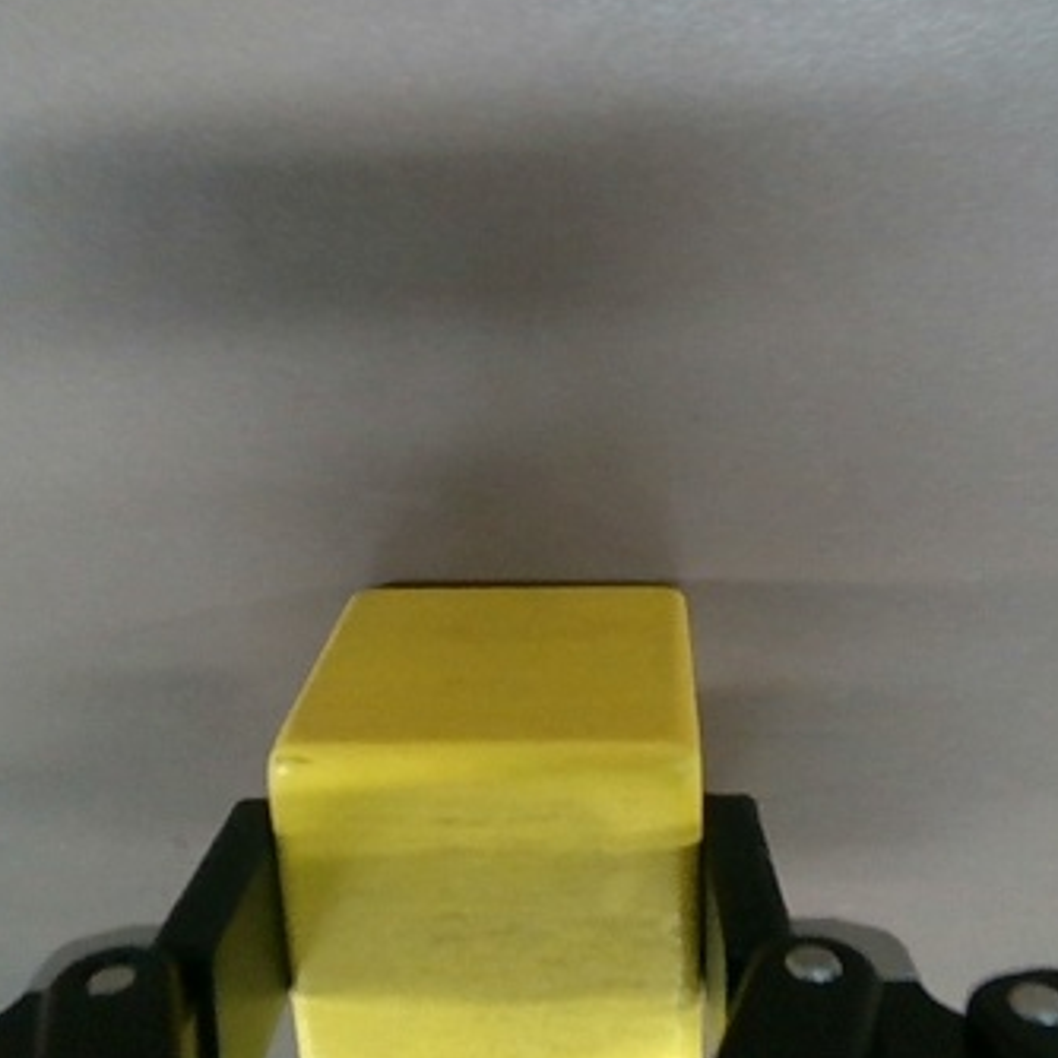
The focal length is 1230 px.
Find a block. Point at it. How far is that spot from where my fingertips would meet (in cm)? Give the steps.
Where the fingertips would meet: at (493, 856), depth ≈ 16.4 cm
Block: at (486, 739), depth ≈ 14.3 cm
Ahead = object depth - fingertip depth = 14.3 - 16.4 = -2.1 cm
Right of the fingertips ≈ 0.0 cm
Down from the fingertips ≈ -2.1 cm
Distance = √(ahead² + right² + down²) = √((-2.1)² + 0.0² + (-2.1)²) = 3.0 cm
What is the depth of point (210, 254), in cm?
17.7
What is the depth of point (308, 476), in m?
0.18
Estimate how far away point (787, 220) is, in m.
0.17
